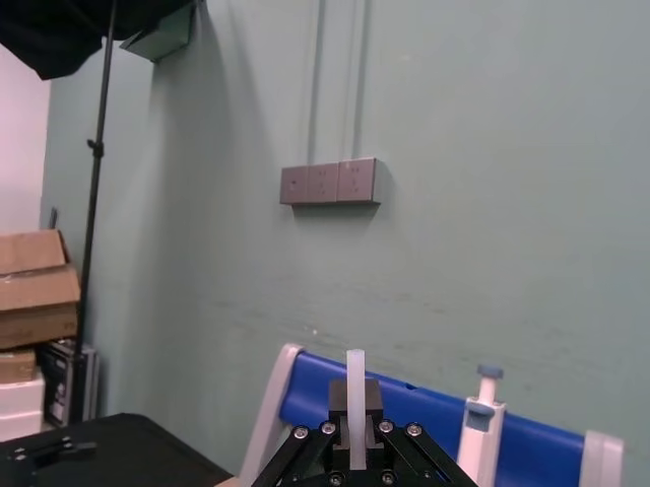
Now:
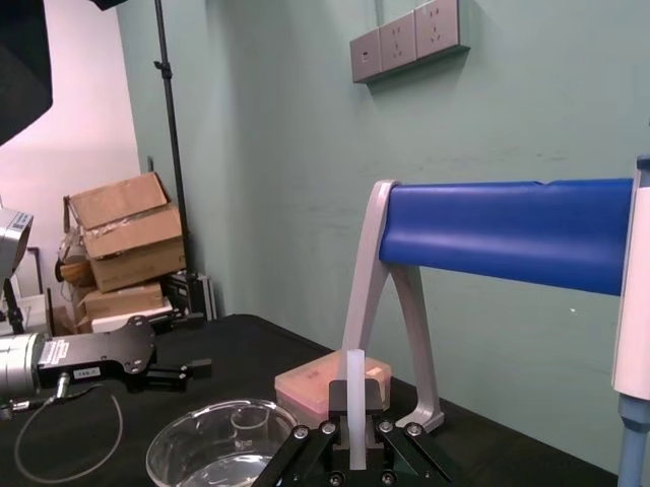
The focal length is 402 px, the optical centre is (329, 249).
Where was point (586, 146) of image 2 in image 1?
[460, 306]
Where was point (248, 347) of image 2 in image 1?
[132, 460]
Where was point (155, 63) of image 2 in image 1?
[89, 141]
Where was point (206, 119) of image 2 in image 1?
[129, 190]
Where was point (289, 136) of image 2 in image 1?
[212, 231]
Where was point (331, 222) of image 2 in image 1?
[240, 321]
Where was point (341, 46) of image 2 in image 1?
[274, 169]
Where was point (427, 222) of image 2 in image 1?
[323, 394]
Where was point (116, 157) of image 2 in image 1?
[13, 201]
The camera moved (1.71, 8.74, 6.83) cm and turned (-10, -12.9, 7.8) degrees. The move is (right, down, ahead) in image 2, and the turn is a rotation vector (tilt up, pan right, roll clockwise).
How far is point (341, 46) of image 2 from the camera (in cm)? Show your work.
Same point in image 1: (274, 169)
Lens distortion: small
Without the rotation = (274, 169) rotated by (10, 12.9, -7.8) degrees = (349, 96)
Shift in y = 96 - 46 = 50 px
Pixels from centre = 96 - 249 = -153 px
Depth = (focal length × move down - pixels from centre × move ahead) / shift = (402 × 8.74 - (-153) × 6.83) / 50 = (3513.48 - (-1044.99)) / 50 = 4558.47 / 50 = 91.2 cm
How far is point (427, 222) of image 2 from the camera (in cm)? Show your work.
Same point in image 1: (323, 394)
Lens distortion: small
Without the rotation = (323, 394) rotated by (10, 12.9, -7.8) degrees = (428, 315)
Shift in y = 315 - 222 = 93 px
Pixels from centre = 315 - 249 = 66 px
Depth = (focal length × move down - pixels from centre × move ahead) / shift = (402 × 8.74 - 66 × 6.83) / 93 = (3513.48 - 450.78) / 93 = 3062.7 / 93 = 32.9 cm
